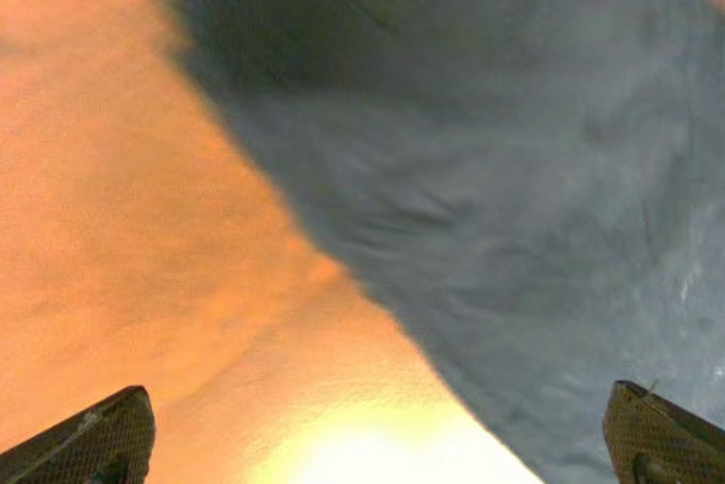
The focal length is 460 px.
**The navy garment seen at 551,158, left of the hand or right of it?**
Right

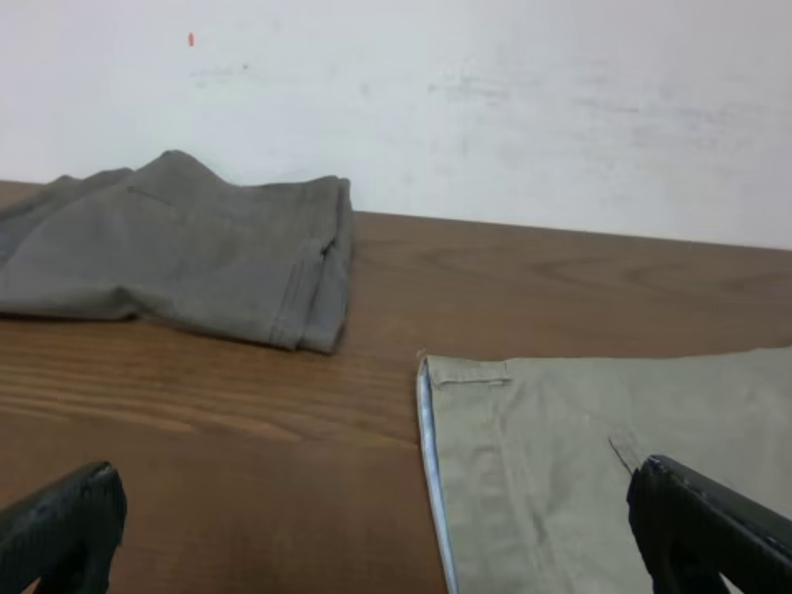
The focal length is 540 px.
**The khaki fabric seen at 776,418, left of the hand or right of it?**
Right

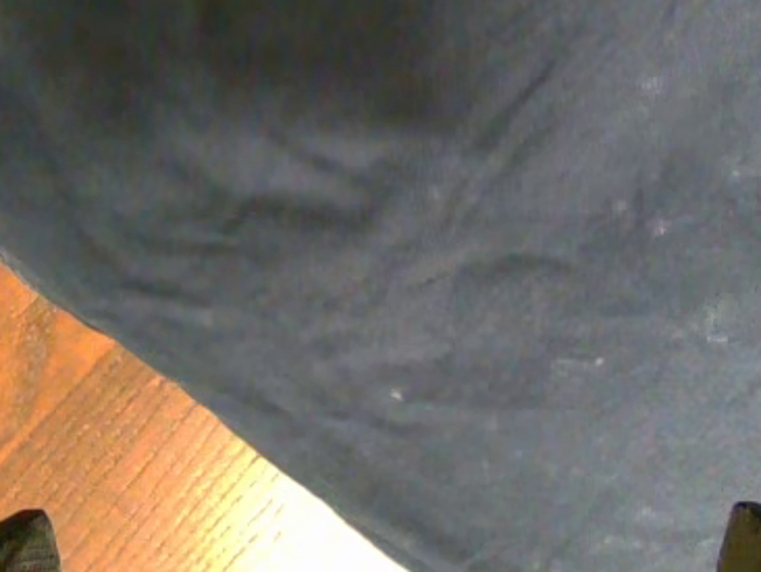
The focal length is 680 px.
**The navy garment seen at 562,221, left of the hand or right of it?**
Right

